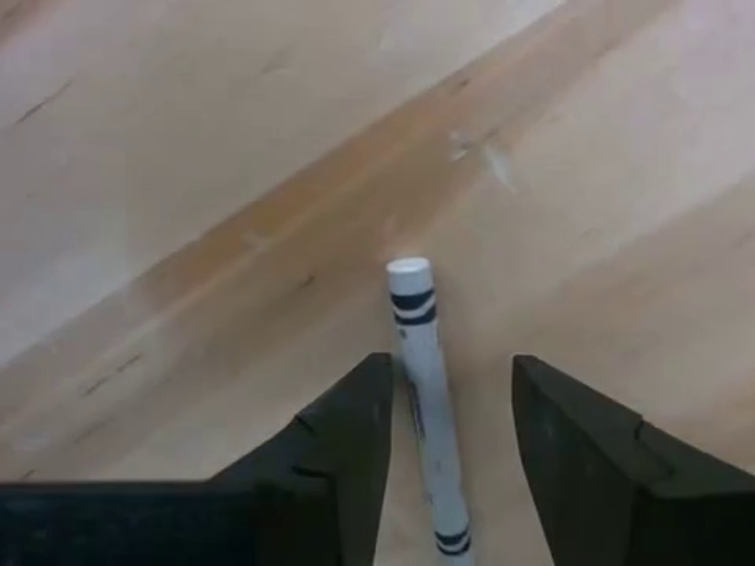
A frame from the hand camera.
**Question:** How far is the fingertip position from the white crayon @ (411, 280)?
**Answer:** approximately 0.026 m

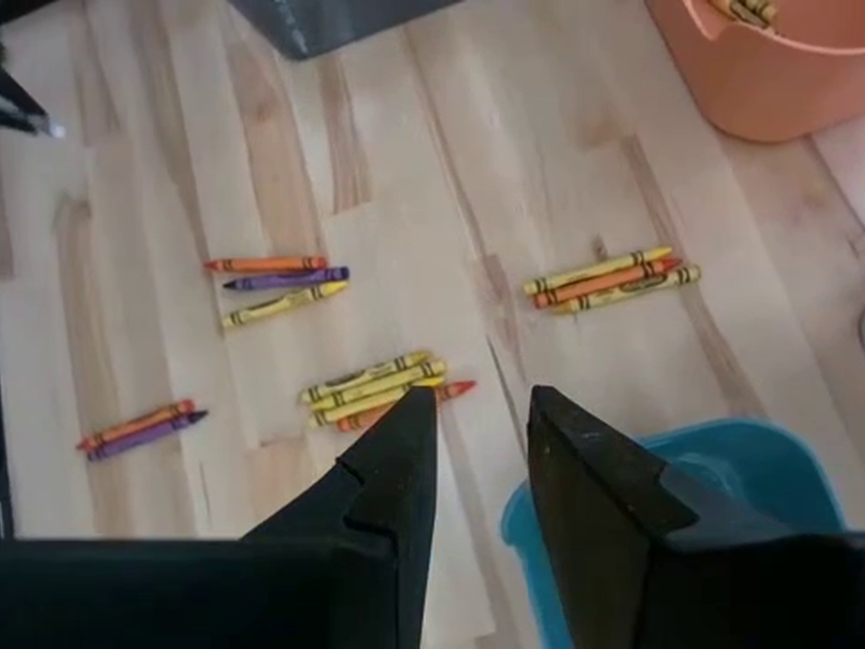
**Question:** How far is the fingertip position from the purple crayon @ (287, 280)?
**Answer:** approximately 0.319 m

